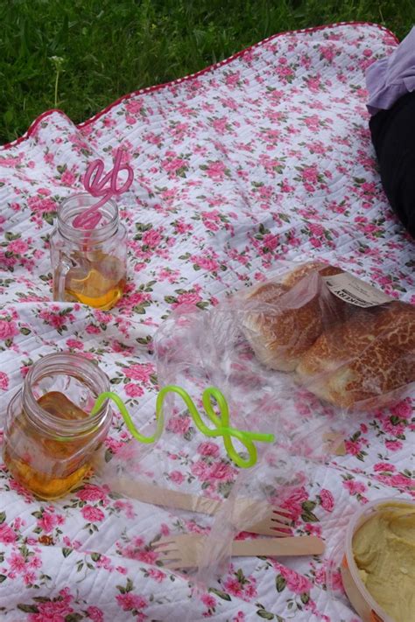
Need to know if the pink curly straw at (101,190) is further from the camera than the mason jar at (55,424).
yes
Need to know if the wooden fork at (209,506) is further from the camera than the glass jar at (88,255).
no
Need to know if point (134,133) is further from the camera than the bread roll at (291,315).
yes
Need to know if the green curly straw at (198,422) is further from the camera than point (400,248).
no
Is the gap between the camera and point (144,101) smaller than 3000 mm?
yes
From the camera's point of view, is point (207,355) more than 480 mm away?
yes
